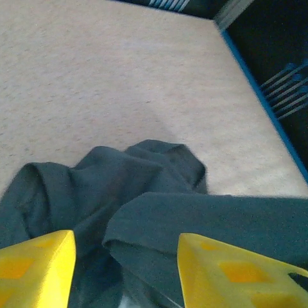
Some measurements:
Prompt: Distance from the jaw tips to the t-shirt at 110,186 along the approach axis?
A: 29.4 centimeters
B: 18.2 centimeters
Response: B

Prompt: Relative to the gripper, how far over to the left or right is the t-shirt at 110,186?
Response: 2.0 centimeters to the left

